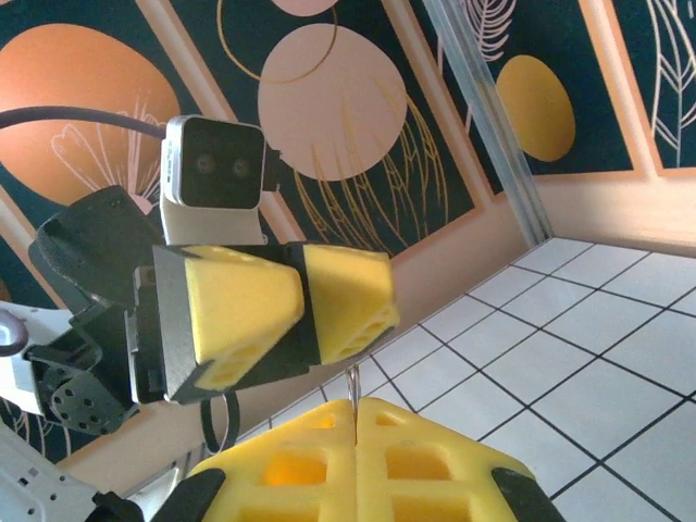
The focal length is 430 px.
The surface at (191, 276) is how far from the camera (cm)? ~13.8cm
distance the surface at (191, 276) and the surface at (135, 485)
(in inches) ~30.4in
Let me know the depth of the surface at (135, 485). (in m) ~0.734m
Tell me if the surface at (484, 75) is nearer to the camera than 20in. No
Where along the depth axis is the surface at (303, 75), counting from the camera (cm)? ~70.5cm
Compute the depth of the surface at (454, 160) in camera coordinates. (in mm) ~787mm
